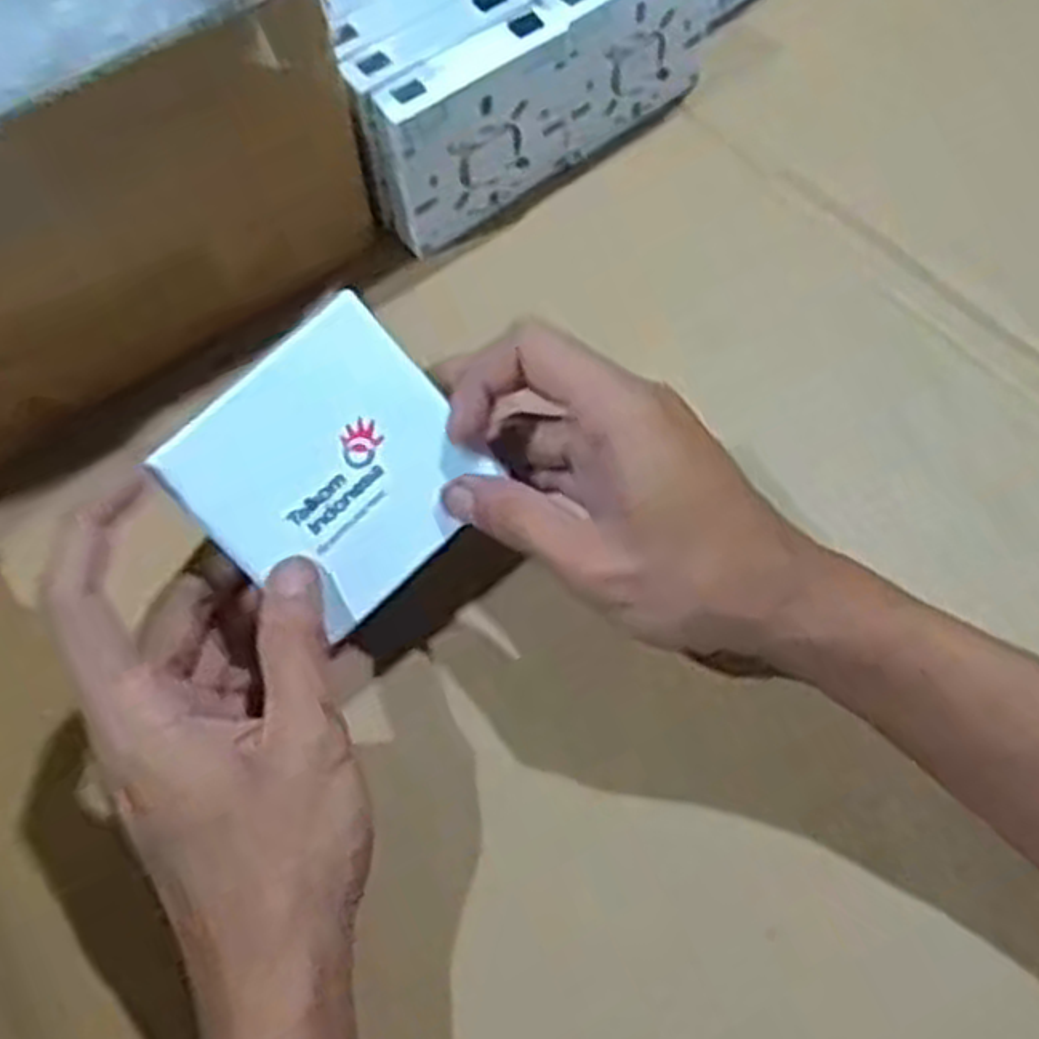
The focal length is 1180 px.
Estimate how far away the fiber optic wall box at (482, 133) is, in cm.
50.8
